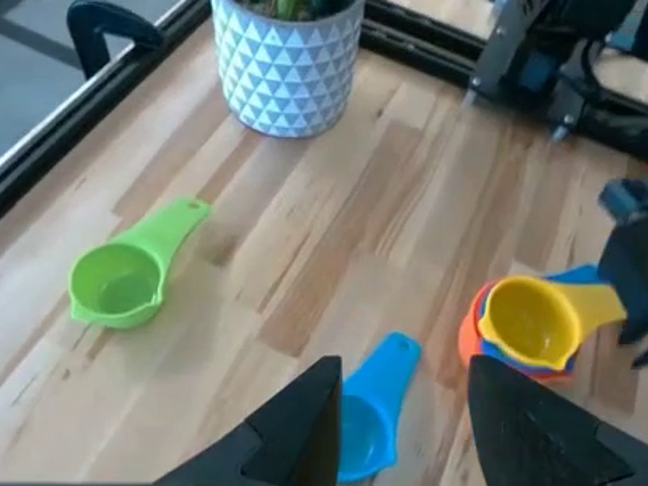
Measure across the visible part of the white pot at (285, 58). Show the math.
Physical size ≈ 12.3 cm
Edges: (218, 68), (352, 68)
Size in the image = 352 − 218 = 134 px
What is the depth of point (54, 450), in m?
0.35
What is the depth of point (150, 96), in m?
0.52
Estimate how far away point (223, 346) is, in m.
0.40
